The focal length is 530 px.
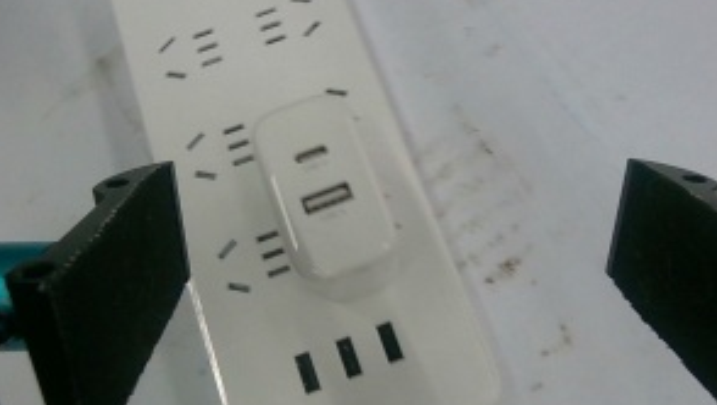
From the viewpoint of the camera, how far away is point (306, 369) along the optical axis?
16.7cm

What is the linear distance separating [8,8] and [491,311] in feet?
0.835

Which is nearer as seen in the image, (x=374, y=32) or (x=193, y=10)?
(x=193, y=10)

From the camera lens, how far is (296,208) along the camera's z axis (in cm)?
13.2

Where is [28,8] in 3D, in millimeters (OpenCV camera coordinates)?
(-153, -90, 246)

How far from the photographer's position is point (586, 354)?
0.194m

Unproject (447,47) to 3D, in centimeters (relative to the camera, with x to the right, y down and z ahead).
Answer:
(3.9, -6.7, 23.2)

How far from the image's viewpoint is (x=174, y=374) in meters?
0.197

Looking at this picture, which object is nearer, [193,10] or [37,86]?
[193,10]

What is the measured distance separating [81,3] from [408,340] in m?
0.212

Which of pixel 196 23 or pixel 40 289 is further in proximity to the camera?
pixel 196 23

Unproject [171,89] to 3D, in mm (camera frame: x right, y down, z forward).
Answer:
(-69, -42, 198)

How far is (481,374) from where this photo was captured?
16.5 cm

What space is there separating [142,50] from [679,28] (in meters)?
0.223

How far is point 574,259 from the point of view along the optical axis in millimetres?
204

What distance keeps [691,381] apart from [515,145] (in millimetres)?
109

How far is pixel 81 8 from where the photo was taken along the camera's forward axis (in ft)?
0.804

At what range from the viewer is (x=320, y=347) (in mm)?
169

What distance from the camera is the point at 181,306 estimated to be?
0.204 meters

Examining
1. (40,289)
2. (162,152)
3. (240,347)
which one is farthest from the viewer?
(162,152)

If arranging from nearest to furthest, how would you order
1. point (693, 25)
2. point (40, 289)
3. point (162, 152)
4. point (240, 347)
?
point (40, 289)
point (240, 347)
point (162, 152)
point (693, 25)

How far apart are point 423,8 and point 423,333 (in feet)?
0.478

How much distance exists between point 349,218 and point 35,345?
75 mm
